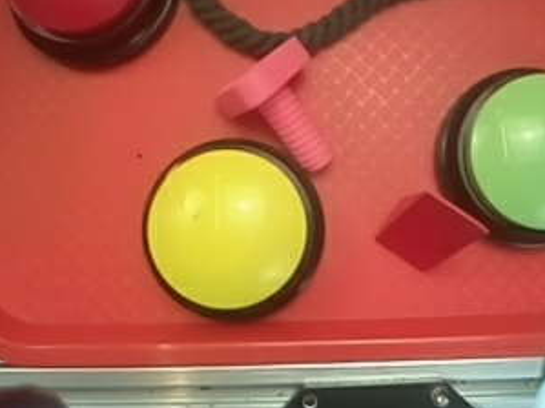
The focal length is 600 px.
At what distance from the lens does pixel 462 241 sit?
24.7 cm

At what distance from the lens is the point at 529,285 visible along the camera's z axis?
0.284 metres

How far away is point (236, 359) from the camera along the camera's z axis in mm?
282

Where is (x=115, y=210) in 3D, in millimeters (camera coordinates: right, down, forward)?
(-77, 3, 300)

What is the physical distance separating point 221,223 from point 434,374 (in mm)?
122

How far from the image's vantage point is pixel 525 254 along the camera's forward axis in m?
0.285

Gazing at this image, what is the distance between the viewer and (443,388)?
264mm

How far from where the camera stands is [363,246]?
290 mm

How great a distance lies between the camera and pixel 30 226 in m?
0.302

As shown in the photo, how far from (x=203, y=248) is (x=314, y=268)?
0.053 m

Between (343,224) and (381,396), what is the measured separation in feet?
0.268

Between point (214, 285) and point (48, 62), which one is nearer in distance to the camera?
point (214, 285)

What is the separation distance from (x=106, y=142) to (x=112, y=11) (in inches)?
2.49

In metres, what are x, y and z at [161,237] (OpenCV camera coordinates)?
(-0.048, 0.015, 0.264)

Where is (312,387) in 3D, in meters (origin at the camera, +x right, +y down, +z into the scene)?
(0.018, 0.084, 0.274)

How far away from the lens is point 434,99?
0.294m

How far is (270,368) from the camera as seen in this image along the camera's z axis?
0.282 metres

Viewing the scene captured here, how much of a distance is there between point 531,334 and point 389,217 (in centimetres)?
8.7

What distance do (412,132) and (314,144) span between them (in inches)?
2.06
